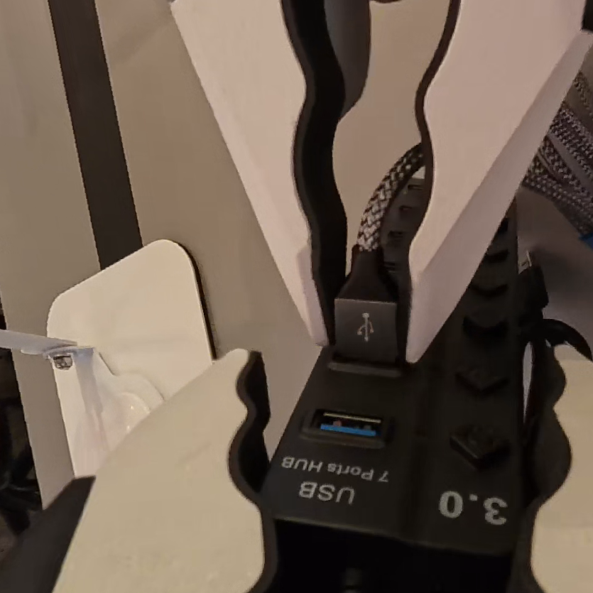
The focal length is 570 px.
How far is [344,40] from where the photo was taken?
13.1 centimetres

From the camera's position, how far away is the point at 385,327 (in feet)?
0.37

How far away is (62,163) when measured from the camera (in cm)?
45.4

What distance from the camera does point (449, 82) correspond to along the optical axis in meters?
0.09

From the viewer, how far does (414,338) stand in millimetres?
112

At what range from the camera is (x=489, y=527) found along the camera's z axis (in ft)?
0.27

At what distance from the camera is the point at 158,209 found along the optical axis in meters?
0.38

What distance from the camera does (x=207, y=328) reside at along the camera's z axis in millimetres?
350
